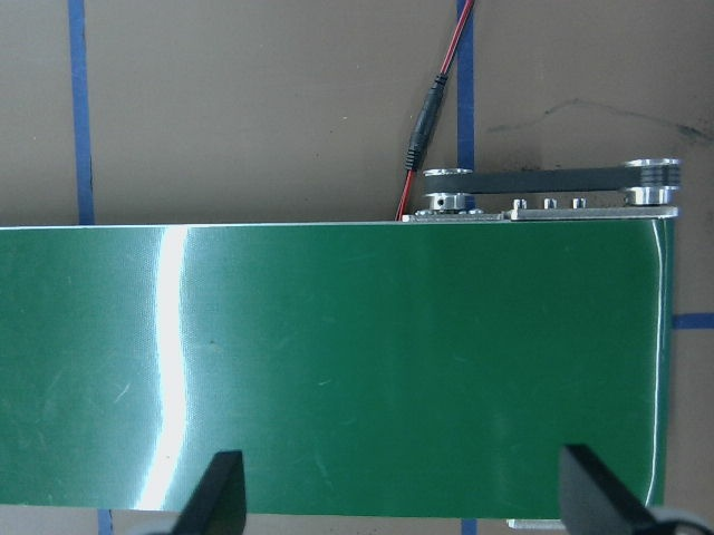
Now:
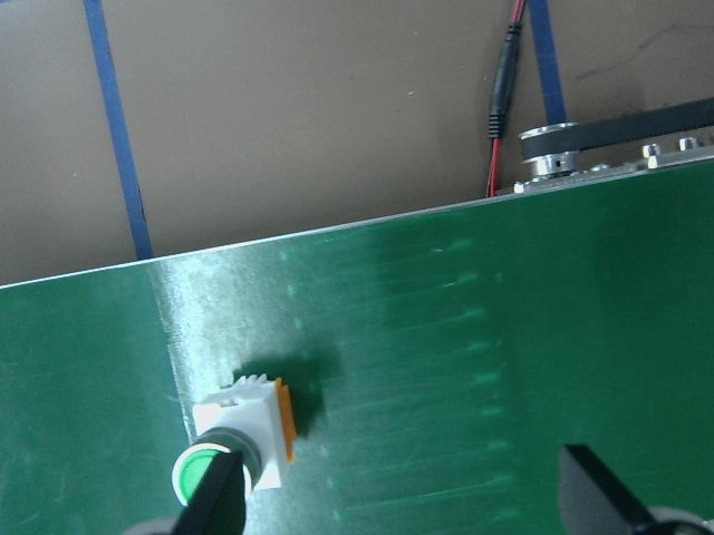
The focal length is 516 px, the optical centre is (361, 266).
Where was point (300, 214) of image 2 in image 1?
[233, 207]
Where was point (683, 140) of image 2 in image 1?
[547, 200]
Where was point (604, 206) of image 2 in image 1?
[473, 243]
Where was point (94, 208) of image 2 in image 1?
[47, 171]
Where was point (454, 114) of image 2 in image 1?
[380, 142]
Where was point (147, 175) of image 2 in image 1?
[101, 149]
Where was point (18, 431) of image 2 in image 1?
out of view
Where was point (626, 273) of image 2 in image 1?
[484, 302]
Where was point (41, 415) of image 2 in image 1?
out of view
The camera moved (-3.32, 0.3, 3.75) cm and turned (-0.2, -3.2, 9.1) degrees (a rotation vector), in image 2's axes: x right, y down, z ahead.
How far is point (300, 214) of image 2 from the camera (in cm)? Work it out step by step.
Same point in image 1: (233, 207)
Lens distortion: small
Corrected for the turn = (233, 207) rotated by (0.2, 3.2, -9.1) degrees = (255, 224)
Disparity in x = 255 − 300 = -45 px
Pixels from centre = 255 − 361 = -106 px
Depth = (focal length × move right − pixels from centre × move ahead) / disparity = (516 × (-3.32) − (-106) × 3.75) / (-45) = (-1713.12 − (-397.5)) / (-45) = -1315.62 / (-45) = 29.2 cm
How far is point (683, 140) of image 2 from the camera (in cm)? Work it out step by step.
Same point in image 1: (547, 200)
Lens distortion: small
Corrected for the turn = (547, 200) rotated by (0.2, 3.2, -9.1) degrees = (567, 165)
Disparity in x = 567 − 683 = -116 px
Pixels from centre = 567 − 361 = 206 px
Depth = (focal length × move right − pixels from centre × move ahead) / disparity = (516 × (-3.32) − 206 × 3.75) / (-116) = (-1713.12 − 772.5) / (-116) = -2485.62 / (-116) = 21.4 cm
